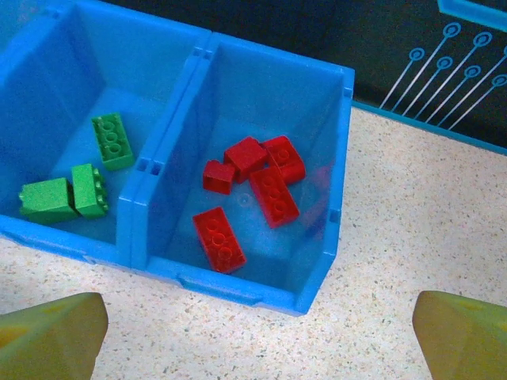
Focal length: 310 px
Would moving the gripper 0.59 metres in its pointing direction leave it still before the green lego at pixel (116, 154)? nope
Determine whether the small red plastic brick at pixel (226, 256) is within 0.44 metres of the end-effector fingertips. yep
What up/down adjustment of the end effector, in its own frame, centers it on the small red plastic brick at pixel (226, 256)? 0.117 metres down
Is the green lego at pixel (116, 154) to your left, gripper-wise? yep
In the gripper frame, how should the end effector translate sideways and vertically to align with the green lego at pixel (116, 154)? 0.153 metres left, 0.039 metres down
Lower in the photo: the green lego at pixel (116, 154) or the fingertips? the fingertips
